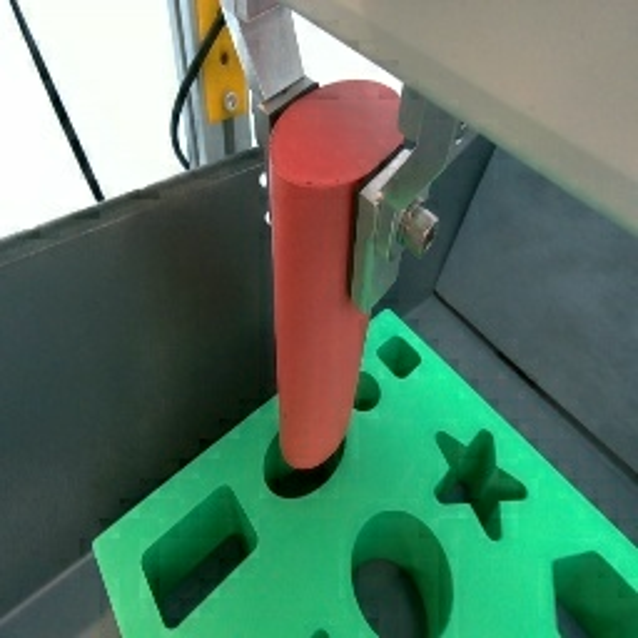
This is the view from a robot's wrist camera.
Question: Find the distance between the point at <574, 507> and the camera. Measure in mm.
Answer: 226 mm

Question: Find the distance between the point at <532, 120> and the camera. Measure in mm.
Answer: 68 mm

Question: Find the distance between the point at <267, 337> and the camera. Measure in mm.
Answer: 287 mm

Question: Find the distance between the point at <547, 347> and the camera. Measure in mm.
Answer: 336 mm

Question: Find the distance between the point at <342, 287> and the camera. Measure in mm.
Answer: 142 mm

Question: Find the distance between the point at <390, 586> and the camera. Measure in mm.
Answer: 242 mm

Question: distance camera the point at <135, 564>
Measure in mm.
Answer: 195 mm

Question: Could you work out the distance between the point at <574, 507> and the point at <532, 120>, in mm?
Answer: 224 mm

